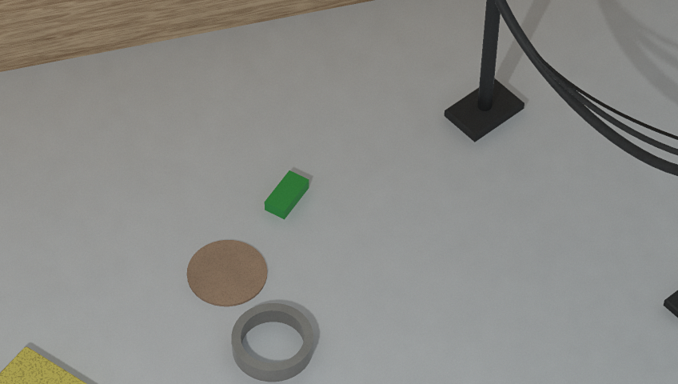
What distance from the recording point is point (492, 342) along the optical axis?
2.695 m

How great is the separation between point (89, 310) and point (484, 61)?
0.590 metres

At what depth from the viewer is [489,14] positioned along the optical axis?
275.7 cm

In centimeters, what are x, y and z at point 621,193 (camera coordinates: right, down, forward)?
(36.0, 0.2, 283.8)

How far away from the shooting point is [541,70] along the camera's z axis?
8.982ft

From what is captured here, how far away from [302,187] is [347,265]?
12.4 centimetres

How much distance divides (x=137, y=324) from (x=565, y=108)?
2.112 feet

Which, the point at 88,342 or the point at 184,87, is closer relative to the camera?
the point at 88,342

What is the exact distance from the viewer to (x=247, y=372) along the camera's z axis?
8.723 feet

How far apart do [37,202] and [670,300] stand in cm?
80.1

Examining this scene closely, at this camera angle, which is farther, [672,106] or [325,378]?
[672,106]

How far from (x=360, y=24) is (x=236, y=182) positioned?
12.46 inches

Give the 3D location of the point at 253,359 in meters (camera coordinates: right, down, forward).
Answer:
(-0.101, 0.199, 2.648)

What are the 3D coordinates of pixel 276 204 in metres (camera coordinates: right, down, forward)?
(-0.079, 0.016, 2.802)

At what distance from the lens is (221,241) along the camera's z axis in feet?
9.126

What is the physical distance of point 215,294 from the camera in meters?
2.732

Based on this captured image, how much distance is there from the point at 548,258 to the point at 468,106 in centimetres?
25.3

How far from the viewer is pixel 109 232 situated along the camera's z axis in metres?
2.794

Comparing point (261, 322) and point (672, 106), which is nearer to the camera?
point (261, 322)

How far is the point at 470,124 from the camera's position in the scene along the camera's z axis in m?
2.887

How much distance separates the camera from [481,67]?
2.842 metres
